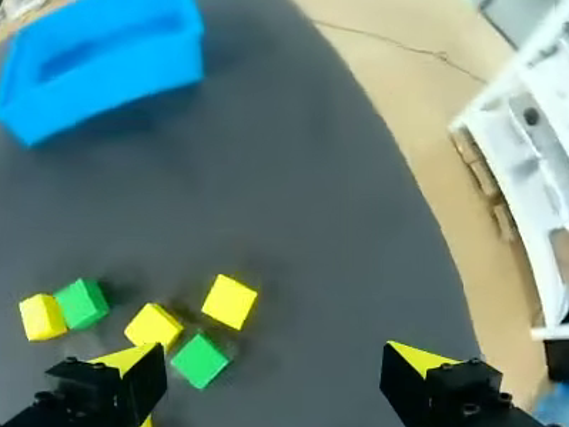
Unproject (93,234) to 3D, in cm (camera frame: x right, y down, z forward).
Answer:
(-16.8, 1.5, 22.7)

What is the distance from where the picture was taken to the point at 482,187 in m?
1.192

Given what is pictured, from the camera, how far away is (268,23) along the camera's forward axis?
1.106 ft

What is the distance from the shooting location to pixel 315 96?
0.300 meters

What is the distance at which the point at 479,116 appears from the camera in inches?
44.37

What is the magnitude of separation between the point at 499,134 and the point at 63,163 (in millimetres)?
1461

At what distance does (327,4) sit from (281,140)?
1.787 meters

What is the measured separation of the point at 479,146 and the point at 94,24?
149.3cm

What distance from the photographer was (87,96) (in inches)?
9.16

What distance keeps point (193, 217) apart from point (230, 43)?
0.721 ft

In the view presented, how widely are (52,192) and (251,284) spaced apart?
221mm

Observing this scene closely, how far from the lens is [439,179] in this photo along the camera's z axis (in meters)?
1.189

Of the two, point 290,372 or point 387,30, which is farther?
point 387,30

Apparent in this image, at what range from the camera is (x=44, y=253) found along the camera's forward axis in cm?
21.5

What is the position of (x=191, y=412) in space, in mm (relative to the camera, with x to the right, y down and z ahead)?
(-73, 153, 190)

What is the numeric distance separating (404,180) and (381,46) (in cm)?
154.1

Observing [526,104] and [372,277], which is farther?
[526,104]

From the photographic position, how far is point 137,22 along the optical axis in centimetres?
31.6

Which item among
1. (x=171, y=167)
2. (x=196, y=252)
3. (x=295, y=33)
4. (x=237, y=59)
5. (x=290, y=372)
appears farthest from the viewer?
(x=295, y=33)

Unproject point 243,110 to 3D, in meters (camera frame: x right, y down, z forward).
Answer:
(-0.040, -0.101, 0.283)

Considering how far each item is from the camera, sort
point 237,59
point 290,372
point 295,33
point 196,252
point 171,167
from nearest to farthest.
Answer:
point 290,372 → point 196,252 → point 171,167 → point 237,59 → point 295,33

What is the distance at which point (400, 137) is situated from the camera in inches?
48.56

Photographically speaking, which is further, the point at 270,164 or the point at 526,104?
the point at 526,104
